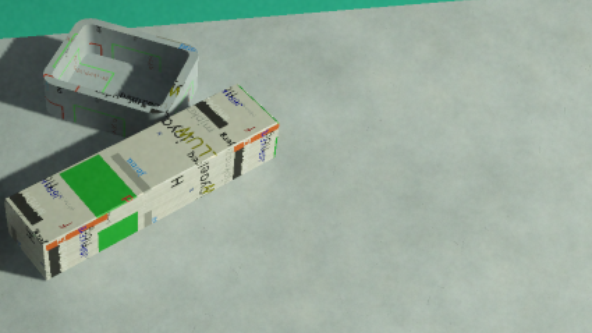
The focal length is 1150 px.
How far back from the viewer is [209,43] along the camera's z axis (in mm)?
902

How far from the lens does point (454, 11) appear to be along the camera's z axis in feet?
3.13

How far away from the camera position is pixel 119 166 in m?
0.76

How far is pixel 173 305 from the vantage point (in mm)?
731

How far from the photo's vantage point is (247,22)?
92.3 cm

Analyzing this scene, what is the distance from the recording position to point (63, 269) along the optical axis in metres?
0.74

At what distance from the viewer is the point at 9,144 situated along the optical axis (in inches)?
31.93

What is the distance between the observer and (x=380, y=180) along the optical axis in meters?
0.82

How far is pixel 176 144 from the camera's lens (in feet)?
2.55
